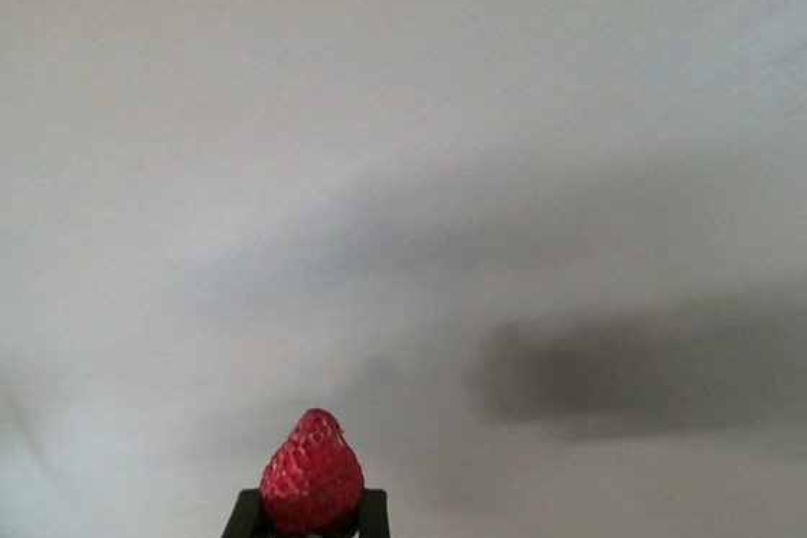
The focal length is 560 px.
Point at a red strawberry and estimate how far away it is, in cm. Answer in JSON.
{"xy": [311, 485], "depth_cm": 14.7}
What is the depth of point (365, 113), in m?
0.200
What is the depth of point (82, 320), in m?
0.310
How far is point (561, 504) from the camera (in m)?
0.209
